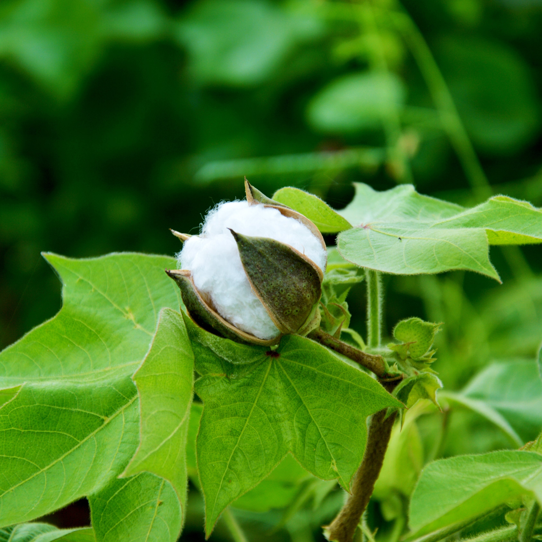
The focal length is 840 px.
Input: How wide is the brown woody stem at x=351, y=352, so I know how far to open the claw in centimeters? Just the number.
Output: 0.3
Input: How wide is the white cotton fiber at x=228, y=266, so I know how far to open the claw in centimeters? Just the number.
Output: 3.5
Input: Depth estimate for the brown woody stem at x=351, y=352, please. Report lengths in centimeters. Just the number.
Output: 23.1
